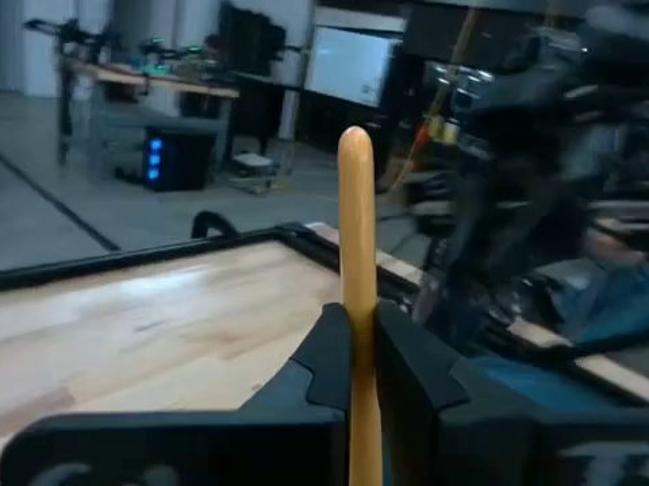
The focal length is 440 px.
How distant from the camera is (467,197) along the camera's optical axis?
1.056 feet

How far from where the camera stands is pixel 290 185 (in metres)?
4.662

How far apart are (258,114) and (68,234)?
248.6cm

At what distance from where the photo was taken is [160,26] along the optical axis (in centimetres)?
426.6

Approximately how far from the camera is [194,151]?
12.087ft

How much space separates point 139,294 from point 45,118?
5.789 meters

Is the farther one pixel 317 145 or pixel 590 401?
pixel 317 145

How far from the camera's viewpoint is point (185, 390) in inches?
17.60

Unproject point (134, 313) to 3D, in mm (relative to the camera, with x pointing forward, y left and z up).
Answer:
(548, 240, -90)

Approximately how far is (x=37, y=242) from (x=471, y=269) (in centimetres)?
286.6

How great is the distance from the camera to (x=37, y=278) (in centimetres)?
55.3

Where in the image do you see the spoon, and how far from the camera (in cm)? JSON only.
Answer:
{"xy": [354, 270], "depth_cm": 9.8}

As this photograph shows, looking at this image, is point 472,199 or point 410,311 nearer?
point 472,199

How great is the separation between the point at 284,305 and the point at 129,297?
0.706 feet

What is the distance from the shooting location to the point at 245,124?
461.2 centimetres

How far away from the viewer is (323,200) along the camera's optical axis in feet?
15.067

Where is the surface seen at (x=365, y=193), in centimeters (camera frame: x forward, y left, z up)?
(9.7, -0.9, 1.1)

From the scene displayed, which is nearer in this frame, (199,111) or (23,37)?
(199,111)
